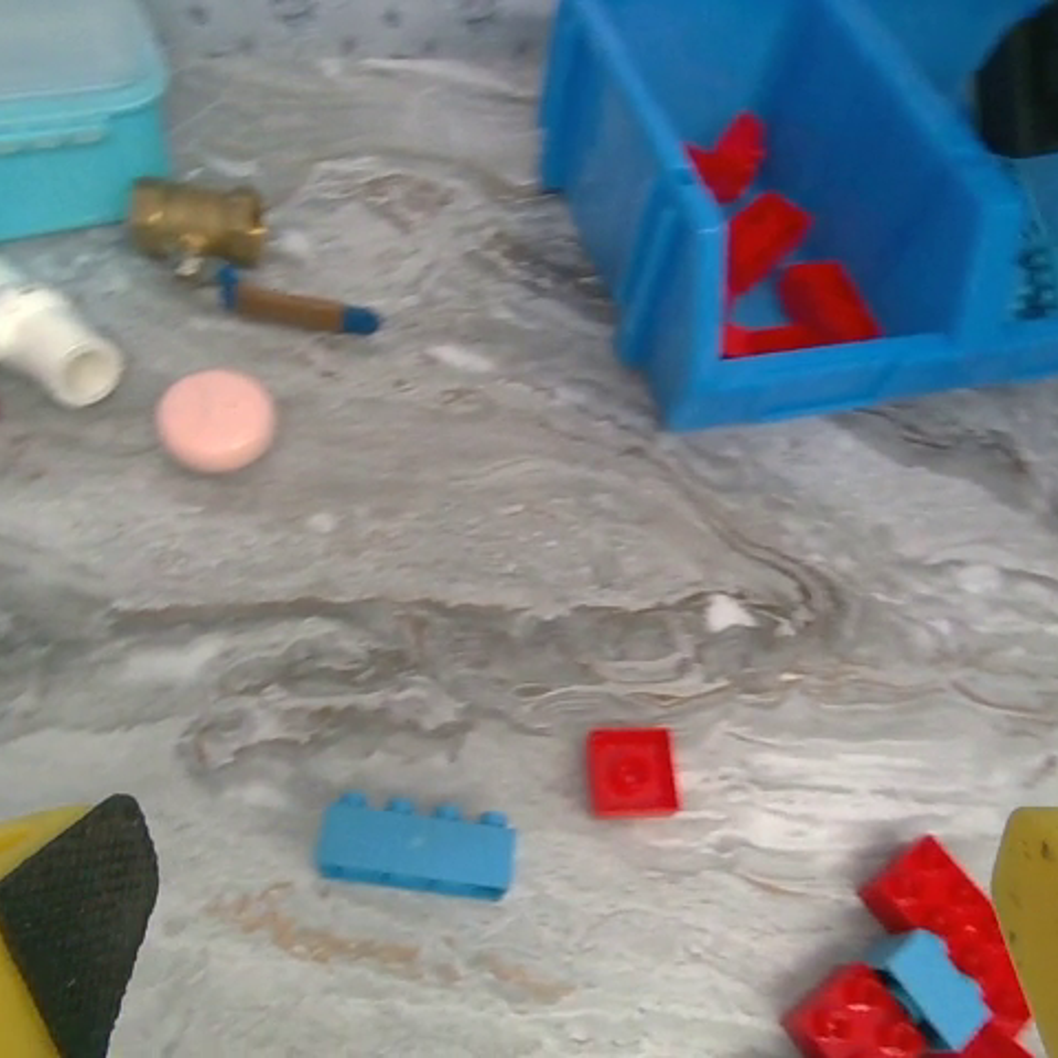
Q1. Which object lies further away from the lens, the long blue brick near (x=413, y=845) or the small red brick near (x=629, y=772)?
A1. small red brick

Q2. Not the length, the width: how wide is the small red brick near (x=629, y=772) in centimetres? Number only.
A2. 3.4

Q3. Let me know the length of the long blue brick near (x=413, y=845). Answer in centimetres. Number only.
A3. 6.4

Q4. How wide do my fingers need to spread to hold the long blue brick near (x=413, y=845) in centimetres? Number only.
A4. 2.6

